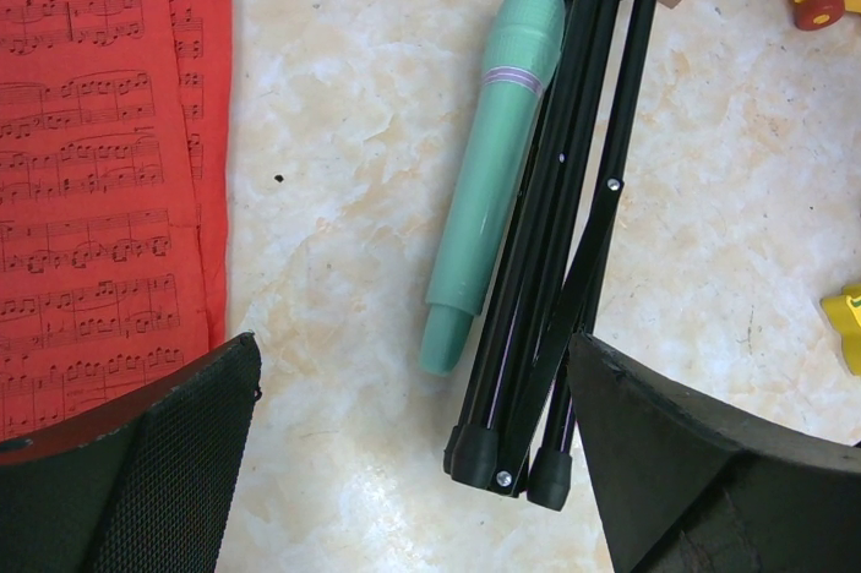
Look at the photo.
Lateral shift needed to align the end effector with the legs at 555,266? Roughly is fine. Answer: 7 centimetres right.
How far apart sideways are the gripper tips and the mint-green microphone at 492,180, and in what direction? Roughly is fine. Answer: 4 centimetres right.
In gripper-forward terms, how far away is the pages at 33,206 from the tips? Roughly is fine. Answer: Roughly 13 centimetres.
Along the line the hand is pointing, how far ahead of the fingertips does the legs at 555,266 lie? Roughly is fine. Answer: Roughly 9 centimetres.
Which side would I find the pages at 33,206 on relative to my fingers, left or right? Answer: Left.
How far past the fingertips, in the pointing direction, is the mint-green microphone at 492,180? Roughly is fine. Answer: Roughly 15 centimetres.
